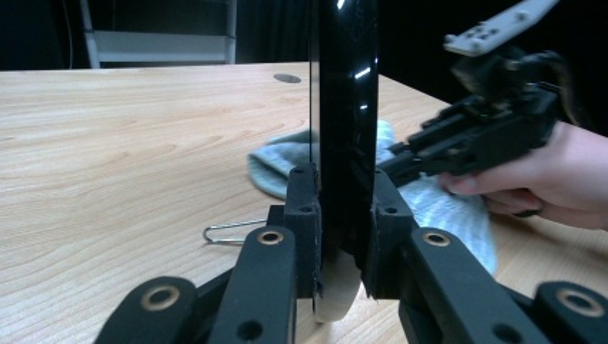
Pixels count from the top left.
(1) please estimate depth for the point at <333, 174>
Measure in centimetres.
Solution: 8.0 cm
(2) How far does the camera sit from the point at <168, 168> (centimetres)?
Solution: 27.2 cm
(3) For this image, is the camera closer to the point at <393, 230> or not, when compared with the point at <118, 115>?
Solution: yes
